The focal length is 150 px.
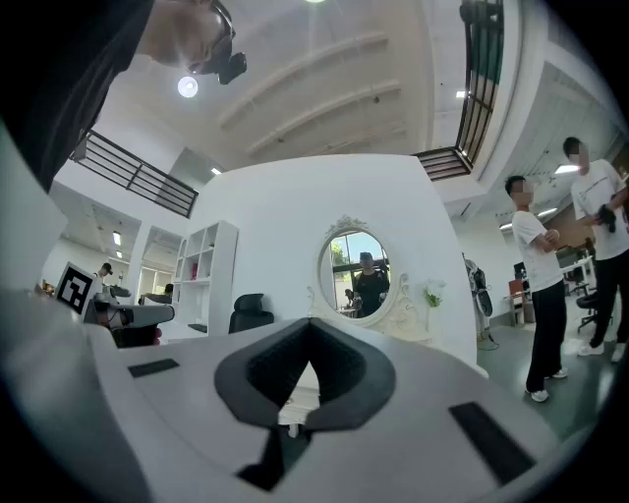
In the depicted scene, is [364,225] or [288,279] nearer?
[364,225]

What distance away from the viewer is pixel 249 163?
477.6cm

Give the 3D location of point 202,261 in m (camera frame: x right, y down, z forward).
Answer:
(-1.195, 0.145, 1.390)

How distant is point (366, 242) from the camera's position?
94.9cm

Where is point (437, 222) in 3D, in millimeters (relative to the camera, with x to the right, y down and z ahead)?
(759, -158, 741)

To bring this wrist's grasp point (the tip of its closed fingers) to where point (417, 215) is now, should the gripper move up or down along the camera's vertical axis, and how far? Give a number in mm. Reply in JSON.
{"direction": "up", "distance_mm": 258}

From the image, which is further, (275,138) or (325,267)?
(275,138)

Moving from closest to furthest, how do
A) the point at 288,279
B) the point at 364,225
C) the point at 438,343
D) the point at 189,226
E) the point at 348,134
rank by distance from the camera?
the point at 438,343 → the point at 364,225 → the point at 288,279 → the point at 189,226 → the point at 348,134

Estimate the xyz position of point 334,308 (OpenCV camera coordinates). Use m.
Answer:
(0.138, 0.388, 0.904)

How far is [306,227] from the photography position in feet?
3.788

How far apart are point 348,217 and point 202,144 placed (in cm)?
572.0

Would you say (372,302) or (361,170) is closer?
(372,302)

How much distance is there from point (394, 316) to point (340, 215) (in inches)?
28.95

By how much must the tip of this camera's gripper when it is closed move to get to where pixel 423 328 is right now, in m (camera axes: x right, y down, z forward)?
(0.574, 0.362, 0.500)

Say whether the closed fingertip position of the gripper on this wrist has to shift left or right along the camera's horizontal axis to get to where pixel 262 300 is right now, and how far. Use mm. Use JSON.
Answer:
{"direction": "left", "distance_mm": 412}

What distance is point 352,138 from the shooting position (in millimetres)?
4034

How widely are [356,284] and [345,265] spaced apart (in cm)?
14.3

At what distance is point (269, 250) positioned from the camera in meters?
1.282

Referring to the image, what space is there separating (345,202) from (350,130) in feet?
14.574

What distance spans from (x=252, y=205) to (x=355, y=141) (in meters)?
4.372

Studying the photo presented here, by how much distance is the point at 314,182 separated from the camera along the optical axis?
128.2 cm

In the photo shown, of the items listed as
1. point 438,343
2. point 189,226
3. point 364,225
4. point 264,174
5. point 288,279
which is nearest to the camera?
point 438,343

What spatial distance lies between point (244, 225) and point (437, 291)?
1783 millimetres

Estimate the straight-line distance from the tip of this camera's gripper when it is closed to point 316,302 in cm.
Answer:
86.2

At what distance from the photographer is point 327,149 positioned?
4501 mm

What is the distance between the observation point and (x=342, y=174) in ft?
3.830

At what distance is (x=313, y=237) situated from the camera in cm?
109.3
